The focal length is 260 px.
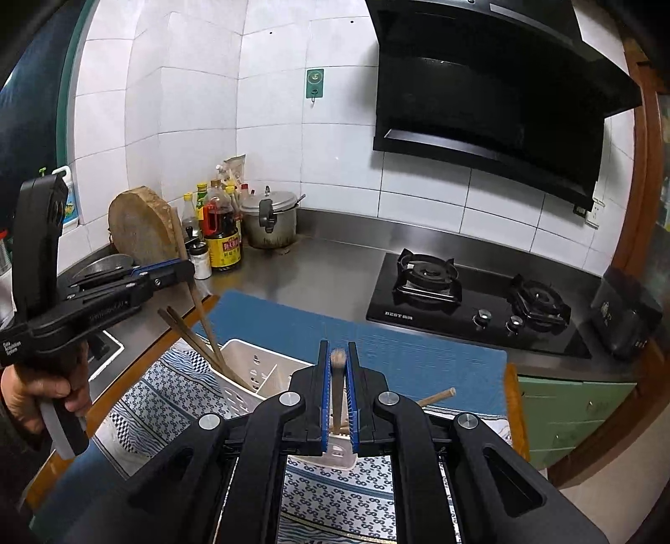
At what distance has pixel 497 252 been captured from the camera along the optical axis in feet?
2.808

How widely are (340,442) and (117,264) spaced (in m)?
0.885

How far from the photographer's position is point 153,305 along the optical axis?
0.605 meters

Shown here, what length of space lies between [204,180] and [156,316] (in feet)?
1.911

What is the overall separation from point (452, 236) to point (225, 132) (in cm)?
102.4

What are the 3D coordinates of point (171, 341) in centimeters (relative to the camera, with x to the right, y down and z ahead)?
(-36.5, 12.8, 48.5)

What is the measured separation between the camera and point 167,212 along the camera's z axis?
59.6 cm

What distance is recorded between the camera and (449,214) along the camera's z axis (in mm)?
882

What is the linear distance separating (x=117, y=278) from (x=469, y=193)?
1003 mm

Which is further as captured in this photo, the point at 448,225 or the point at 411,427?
the point at 448,225

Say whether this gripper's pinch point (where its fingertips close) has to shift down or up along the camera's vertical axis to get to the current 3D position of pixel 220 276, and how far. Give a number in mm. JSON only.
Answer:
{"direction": "up", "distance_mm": 62}

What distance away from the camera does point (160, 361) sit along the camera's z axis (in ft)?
1.378

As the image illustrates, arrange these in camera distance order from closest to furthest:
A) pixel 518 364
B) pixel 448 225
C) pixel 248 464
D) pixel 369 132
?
pixel 248 464 → pixel 518 364 → pixel 369 132 → pixel 448 225

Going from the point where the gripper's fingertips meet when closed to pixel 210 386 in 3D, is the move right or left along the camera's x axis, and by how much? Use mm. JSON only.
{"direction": "left", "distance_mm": 220}

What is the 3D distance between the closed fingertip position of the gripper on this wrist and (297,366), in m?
0.182

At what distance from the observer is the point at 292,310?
0.580m

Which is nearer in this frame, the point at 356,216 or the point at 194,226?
the point at 194,226

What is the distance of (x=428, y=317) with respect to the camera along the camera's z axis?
643 millimetres

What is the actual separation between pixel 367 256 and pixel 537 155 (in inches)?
29.66

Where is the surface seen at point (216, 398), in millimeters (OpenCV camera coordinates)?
(-201, 194, 377)

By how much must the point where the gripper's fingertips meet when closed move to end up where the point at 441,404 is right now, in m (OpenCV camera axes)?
(0.187, 0.173, 0.258)

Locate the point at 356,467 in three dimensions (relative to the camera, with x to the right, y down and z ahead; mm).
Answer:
(31, 256, 294)

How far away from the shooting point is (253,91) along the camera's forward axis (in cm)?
84.0

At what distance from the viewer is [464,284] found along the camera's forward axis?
0.804 m

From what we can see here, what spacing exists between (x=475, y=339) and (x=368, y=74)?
0.941m

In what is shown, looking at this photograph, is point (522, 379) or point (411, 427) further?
point (522, 379)

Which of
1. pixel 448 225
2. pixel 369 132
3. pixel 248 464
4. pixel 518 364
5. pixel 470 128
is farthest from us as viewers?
pixel 448 225
